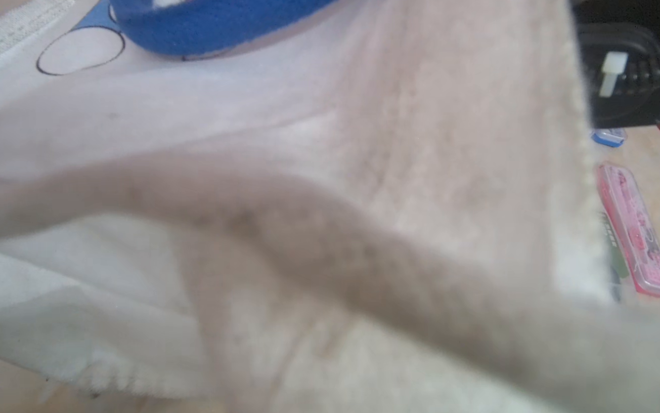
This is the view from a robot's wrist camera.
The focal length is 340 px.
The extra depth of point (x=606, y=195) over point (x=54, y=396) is 188 mm.
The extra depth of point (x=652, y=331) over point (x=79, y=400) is 108 mm.
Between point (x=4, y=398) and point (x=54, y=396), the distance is 22 mm.
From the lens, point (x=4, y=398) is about 202 mm away.
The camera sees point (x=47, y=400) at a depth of 206 mm.
